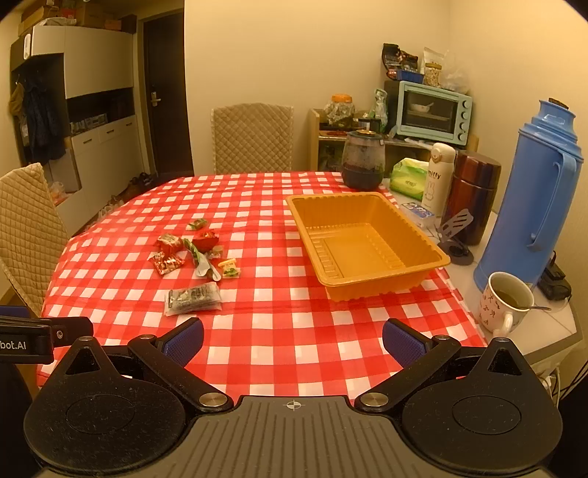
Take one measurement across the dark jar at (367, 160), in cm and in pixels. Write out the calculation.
Physical size ≈ 12.4 cm
Opposite edges: (341, 157), (385, 162)
Size in pixels = √((385 − 341)² + (162 − 157)²) = 44 px
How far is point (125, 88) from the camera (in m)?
2.278
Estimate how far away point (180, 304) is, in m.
0.364
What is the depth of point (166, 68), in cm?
243.7
